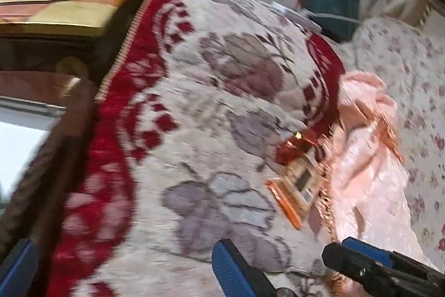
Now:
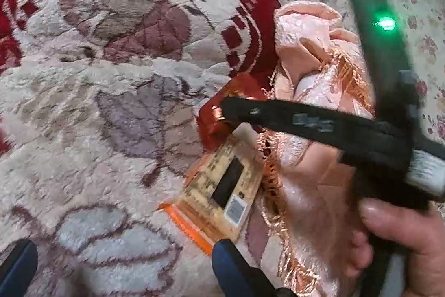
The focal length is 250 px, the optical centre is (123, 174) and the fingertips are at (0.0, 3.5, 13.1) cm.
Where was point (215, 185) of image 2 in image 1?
[297, 179]
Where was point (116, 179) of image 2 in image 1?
[242, 162]
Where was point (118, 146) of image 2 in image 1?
[241, 145]
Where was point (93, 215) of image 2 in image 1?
[230, 178]
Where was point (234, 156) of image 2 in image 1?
[306, 167]
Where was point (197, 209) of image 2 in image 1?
[287, 187]
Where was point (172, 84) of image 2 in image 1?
[270, 117]
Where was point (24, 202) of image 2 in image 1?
[188, 161]
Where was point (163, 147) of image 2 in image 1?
[265, 153]
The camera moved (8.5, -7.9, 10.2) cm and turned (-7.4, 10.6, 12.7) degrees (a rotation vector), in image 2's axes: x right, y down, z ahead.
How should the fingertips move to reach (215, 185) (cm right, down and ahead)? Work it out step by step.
Same point in image 1: (297, 179)
Lens distortion: too large to triangulate
Estimated depth ≈ 18.4 cm
Right of the camera ≈ 7.1 cm
Down from the camera ≈ 0.9 cm
From the fingertips = (right, down, depth) − fingertips = (7.1, 0.9, 18.4) − (0.0, 3.5, 13.1) = (7.1, -2.6, 5.3) cm
Between the fingers? no
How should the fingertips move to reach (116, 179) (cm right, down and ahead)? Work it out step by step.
Same point in image 1: (242, 162)
Lens distortion: too large to triangulate
Estimated depth ≈ 19.1 cm
Right of the camera = (x − centre x) × depth ÷ focal length = (116 − 123) × 19.1 ÷ 250 = -0.5 cm
Down from the camera = (y − centre y) × depth ÷ focal length = (179 − 174) × 19.1 ÷ 250 = 0.4 cm
From the fingertips = (right, down, depth) − fingertips = (-0.5, 0.4, 19.1) − (0.0, 3.5, 13.1) = (-0.5, -3.1, 6.0) cm
Between the fingers? no
